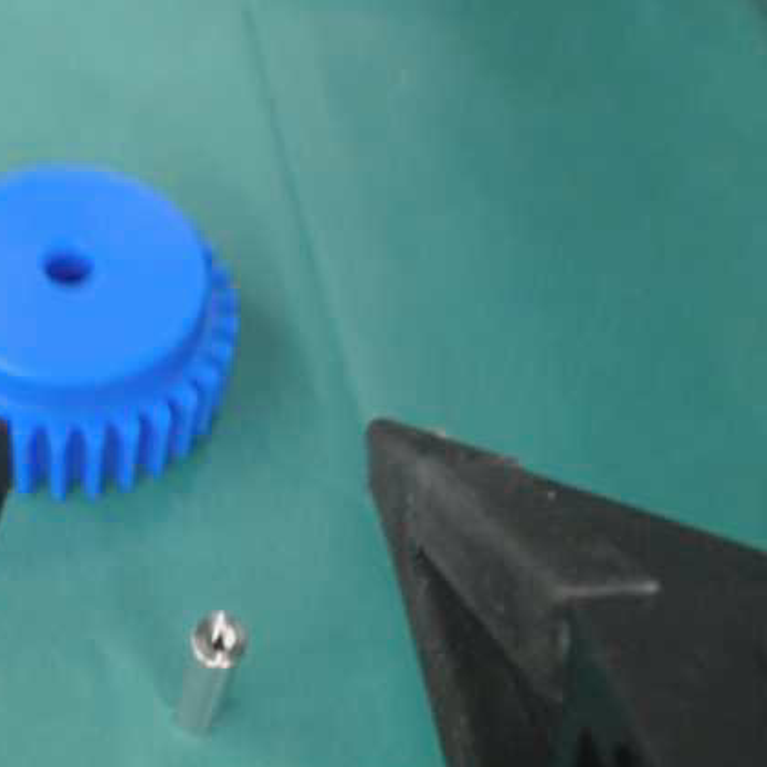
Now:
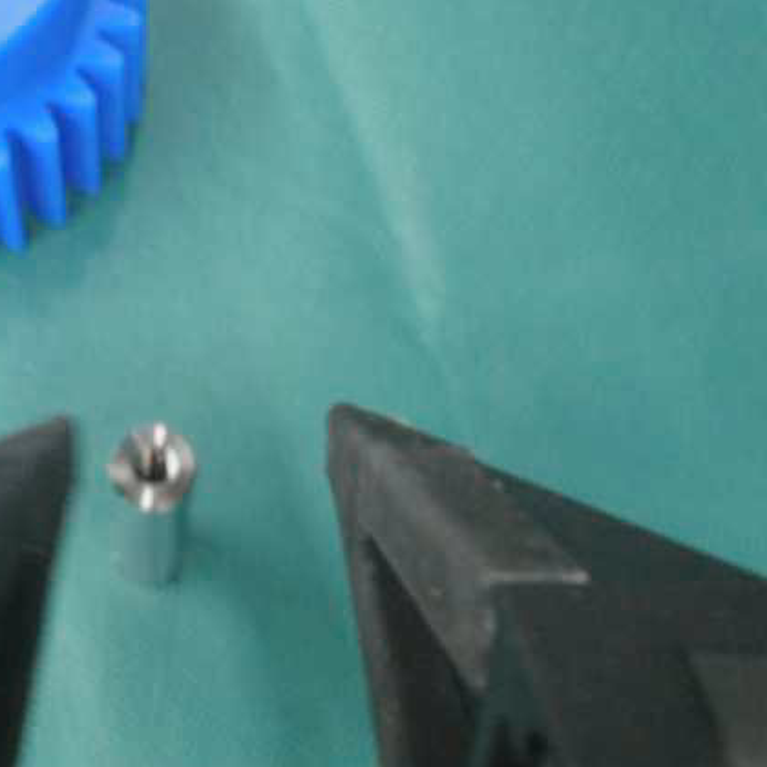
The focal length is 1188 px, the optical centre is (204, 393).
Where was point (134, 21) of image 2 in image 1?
[228, 351]
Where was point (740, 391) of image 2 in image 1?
hidden
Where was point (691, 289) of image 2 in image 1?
hidden
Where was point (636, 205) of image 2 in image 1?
hidden
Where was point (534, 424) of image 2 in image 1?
hidden
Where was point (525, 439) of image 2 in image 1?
hidden
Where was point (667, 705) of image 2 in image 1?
on the gripper
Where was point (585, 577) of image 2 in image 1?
on the gripper
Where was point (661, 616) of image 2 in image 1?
on the gripper
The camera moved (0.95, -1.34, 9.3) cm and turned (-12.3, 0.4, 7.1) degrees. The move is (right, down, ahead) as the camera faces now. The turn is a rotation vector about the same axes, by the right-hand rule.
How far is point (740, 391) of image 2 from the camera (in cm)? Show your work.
In image 1: hidden, so can't triangulate
Estimated depth ≈ 18.9 cm
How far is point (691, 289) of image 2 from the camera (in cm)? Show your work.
In image 1: hidden, so can't triangulate
Estimated depth ≈ 19.7 cm
